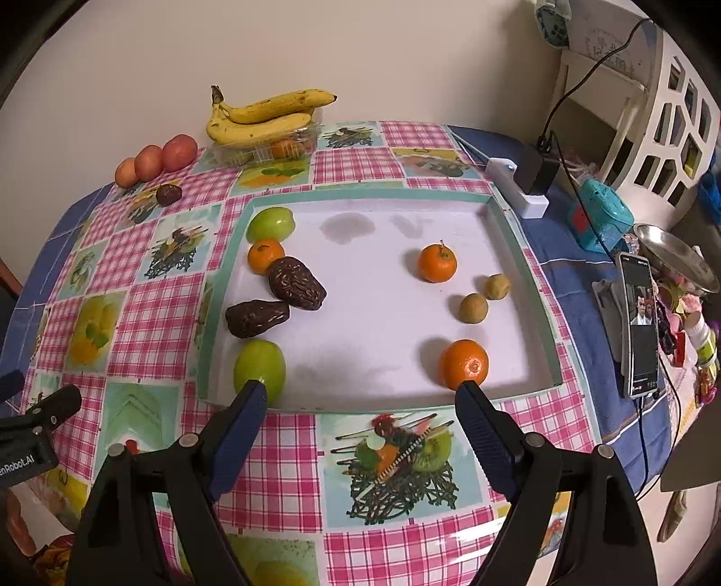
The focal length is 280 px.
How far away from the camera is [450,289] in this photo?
0.248m

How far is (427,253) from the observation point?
235mm

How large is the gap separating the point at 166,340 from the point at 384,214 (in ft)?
0.890

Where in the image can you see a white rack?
(676, 126)

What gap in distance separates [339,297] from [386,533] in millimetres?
196

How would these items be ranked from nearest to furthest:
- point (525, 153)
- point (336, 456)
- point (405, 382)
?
1. point (336, 456)
2. point (405, 382)
3. point (525, 153)

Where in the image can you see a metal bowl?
(676,253)

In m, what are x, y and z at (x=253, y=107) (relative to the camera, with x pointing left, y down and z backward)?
(0.167, -0.318, -0.327)

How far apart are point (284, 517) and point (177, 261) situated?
0.294 m

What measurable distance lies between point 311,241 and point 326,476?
0.220 meters

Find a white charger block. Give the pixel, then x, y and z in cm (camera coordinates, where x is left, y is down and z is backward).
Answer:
(529, 204), at (-22.6, -13.9, -29.6)

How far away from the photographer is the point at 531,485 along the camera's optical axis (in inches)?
1.95

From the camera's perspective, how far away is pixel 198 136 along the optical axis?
0.429m

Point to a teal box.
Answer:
[602,221]

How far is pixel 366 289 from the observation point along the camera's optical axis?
249 mm

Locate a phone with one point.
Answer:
(639,325)

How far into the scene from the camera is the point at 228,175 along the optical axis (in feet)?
1.198

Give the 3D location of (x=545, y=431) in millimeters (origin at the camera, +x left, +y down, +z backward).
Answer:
(-157, 103, -177)

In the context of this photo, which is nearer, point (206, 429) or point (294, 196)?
point (206, 429)

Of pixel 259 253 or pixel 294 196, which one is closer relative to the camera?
pixel 259 253

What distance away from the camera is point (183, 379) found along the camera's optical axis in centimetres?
20.7

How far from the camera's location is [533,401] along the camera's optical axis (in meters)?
0.192

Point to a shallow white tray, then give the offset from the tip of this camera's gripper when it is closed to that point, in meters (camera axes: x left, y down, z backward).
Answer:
[374,397], offset (-0.010, 0.029, -0.071)
